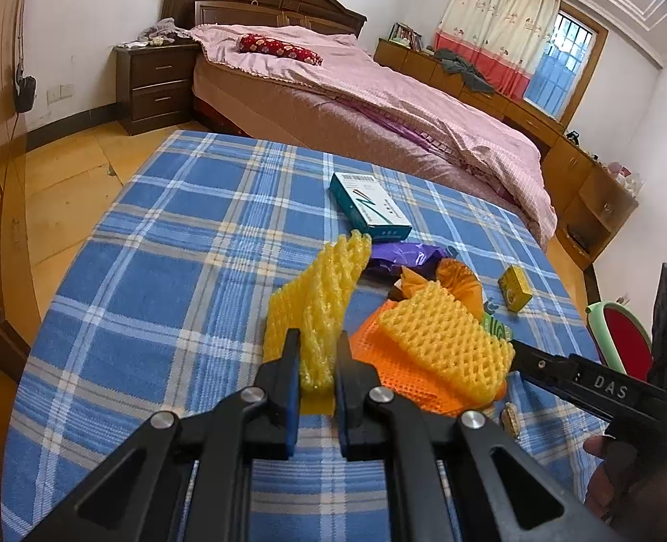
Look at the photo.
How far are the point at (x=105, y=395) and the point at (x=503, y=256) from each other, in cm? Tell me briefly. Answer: Somewhere around 40.8 cm.
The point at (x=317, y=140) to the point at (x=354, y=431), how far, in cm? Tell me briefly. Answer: 110.7 cm
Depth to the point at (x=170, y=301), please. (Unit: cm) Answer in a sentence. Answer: Its depth is about 16.6 cm.
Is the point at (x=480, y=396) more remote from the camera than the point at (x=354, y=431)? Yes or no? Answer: yes
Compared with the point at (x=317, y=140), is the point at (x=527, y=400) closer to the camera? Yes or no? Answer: yes
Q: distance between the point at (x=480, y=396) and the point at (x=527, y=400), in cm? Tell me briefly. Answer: About 10.4 cm, straight-line.
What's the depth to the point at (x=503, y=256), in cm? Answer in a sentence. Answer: The depth is 33.0 cm.
